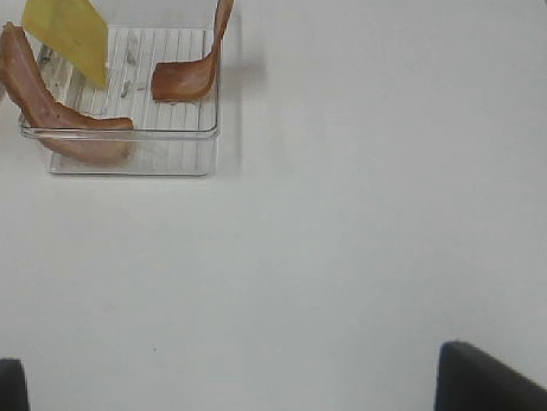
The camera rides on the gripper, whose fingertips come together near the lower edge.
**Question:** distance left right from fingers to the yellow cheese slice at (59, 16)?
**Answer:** Left: 11.6 cm.

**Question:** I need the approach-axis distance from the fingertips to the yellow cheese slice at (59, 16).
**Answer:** 38.3 cm.

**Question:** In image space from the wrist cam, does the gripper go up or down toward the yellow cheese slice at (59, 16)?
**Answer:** Up.

